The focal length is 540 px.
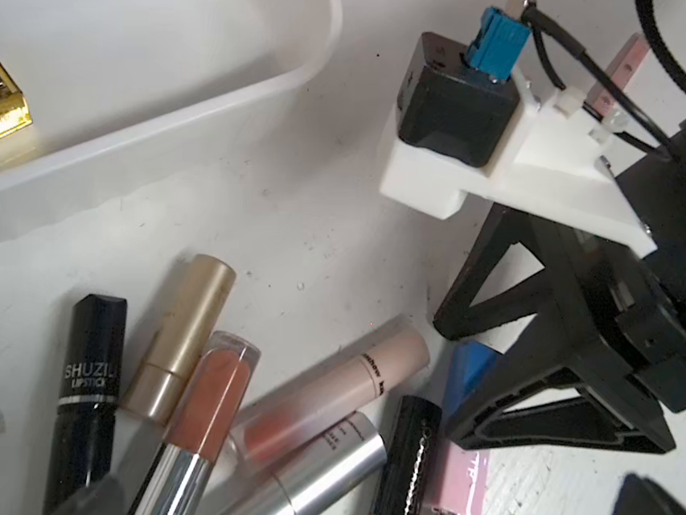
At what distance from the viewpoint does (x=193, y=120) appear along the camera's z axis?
206 mm

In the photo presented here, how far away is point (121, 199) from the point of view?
25.4 centimetres

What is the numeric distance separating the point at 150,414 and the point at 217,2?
0.21 m

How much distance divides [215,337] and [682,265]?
0.18 m

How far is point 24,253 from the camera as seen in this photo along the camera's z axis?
0.24 metres

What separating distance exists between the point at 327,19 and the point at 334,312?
128 mm

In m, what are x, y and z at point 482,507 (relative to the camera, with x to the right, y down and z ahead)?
(0.059, 0.096, 0.236)

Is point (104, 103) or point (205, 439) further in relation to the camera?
point (104, 103)

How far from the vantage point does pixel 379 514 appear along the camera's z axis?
231 millimetres

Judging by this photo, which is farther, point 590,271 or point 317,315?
point 317,315

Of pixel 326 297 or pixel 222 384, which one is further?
pixel 326 297

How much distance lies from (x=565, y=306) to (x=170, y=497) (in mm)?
153

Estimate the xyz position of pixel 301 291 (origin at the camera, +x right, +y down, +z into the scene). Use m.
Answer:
(-0.019, 0.014, 0.264)

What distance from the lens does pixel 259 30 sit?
0.987 feet

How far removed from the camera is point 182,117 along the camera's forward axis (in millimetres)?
203

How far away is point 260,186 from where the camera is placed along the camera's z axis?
0.903 ft

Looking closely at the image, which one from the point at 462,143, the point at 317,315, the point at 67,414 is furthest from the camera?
the point at 317,315

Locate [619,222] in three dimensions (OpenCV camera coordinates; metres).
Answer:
(0.086, -0.011, 0.163)

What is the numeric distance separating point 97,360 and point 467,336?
0.502ft

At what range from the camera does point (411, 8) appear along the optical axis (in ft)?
1.14

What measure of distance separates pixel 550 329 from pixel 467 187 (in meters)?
0.06

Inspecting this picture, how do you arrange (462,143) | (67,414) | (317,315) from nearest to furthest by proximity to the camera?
(462,143) < (67,414) < (317,315)

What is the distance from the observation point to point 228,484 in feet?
0.76
